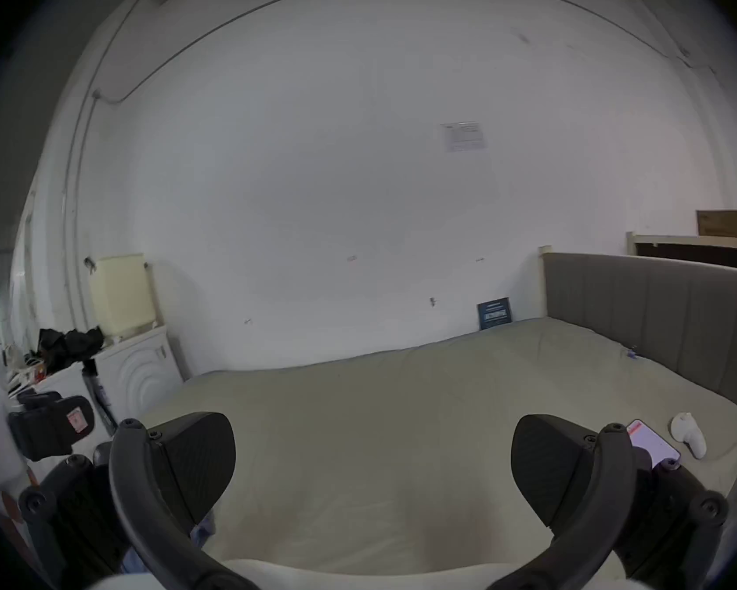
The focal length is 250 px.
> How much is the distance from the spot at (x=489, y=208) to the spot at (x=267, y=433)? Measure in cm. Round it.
Roughly 131cm.
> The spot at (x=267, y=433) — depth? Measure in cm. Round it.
It's about 66cm away.
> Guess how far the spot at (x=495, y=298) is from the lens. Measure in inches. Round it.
The spot at (x=495, y=298) sits about 45in away.
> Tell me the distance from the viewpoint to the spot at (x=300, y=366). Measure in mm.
Estimated at 1226mm.
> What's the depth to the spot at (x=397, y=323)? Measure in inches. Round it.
Roughly 47in.
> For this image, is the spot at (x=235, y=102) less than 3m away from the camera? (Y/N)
Y.
